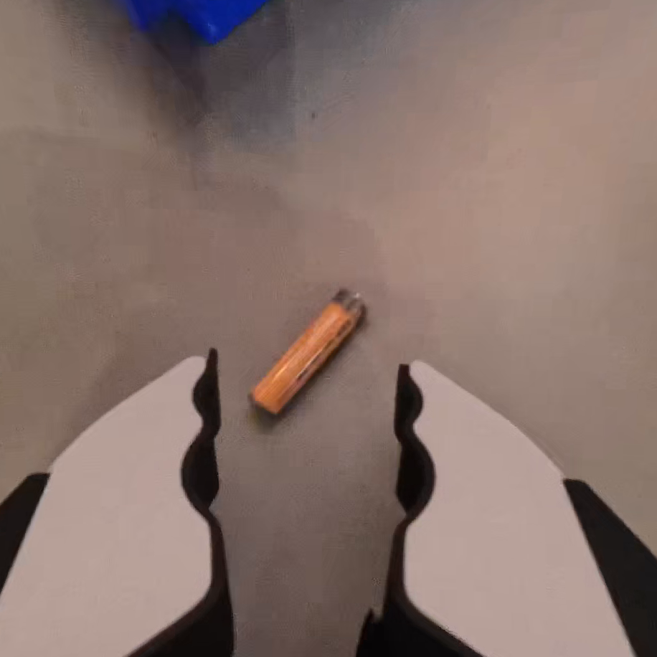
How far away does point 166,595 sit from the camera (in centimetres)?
6.8

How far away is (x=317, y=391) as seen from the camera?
0.568ft

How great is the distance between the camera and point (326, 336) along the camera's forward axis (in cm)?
16.9

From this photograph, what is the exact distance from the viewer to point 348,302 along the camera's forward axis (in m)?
0.17

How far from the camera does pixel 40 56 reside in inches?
8.80

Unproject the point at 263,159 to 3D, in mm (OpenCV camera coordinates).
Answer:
(-22, -53, 198)

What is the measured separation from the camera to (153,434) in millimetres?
99

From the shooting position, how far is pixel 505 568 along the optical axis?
0.07m

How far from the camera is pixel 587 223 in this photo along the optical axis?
0.18 metres

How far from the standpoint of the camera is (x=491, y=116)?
0.19 metres

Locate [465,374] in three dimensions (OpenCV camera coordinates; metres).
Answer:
(0.039, 0.015, 0.168)
